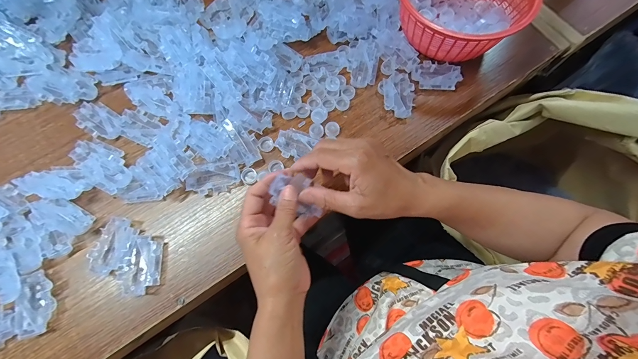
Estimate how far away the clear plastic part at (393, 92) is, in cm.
39.0
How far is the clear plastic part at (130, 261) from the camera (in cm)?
33.2
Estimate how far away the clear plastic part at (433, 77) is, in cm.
40.4
